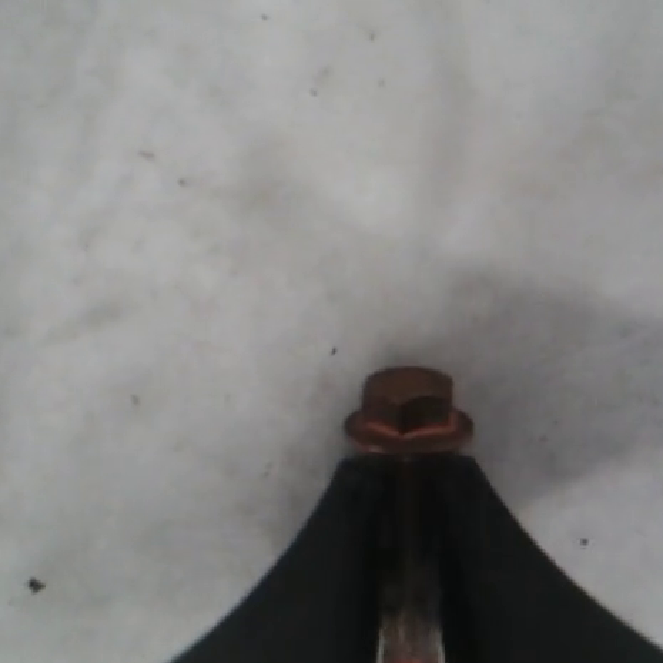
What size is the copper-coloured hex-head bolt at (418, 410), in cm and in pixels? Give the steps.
Actual size ≈ 1.6 cm
Edges: (358, 410), (461, 410)
Size in pixels = 461 − 358 = 103 px
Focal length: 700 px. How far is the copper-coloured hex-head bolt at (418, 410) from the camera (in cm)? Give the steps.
Distance = focal length × actual size ÷ size in pixels = 700 × 1.6 ÷ 103 = 10.9 cm
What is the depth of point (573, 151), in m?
0.113
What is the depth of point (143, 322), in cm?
11.0
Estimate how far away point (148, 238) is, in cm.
10.8
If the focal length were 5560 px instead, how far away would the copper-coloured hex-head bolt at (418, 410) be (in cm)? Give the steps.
Distance = focal length × actual size ÷ size in pixels = 5560 × 1.6 ÷ 103 = 86.4 cm
